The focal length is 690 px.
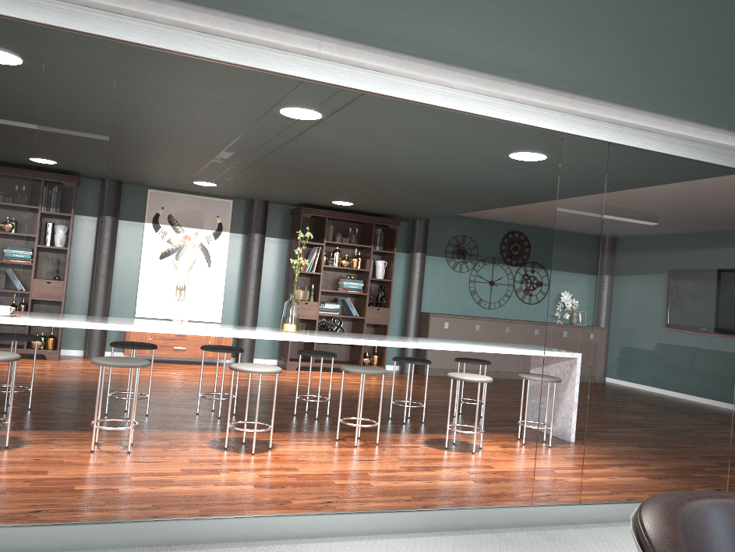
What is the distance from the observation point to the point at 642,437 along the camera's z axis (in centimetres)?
352

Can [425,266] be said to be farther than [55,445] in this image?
Yes

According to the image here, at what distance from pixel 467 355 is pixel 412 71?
683 cm

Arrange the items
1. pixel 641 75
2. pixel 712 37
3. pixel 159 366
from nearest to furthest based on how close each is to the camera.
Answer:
pixel 712 37, pixel 641 75, pixel 159 366

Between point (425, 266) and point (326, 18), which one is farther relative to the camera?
point (425, 266)

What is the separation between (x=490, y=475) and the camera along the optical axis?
4.14 m

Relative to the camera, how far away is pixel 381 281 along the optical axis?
9.14 metres

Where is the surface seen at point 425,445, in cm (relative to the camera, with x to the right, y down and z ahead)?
(40, 118, 483)

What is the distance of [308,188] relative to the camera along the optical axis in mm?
7097

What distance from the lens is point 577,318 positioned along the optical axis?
11.1 feet

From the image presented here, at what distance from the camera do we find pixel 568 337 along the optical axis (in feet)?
11.0

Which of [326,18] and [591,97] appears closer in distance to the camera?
[326,18]

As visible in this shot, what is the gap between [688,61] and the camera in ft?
8.76

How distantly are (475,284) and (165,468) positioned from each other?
22.1 feet

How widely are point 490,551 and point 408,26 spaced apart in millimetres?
2134

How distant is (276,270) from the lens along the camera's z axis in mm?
8783

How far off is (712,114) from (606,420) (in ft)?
5.17

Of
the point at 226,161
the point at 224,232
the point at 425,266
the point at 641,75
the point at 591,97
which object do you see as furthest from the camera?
the point at 425,266

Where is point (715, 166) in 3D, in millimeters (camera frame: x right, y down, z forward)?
(1869, -588, 3688)

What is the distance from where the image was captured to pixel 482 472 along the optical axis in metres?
4.20

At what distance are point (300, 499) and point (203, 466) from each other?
0.71 m

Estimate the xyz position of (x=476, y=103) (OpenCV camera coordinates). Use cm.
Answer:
(49, -78, 312)

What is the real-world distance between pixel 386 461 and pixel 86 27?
2934 mm
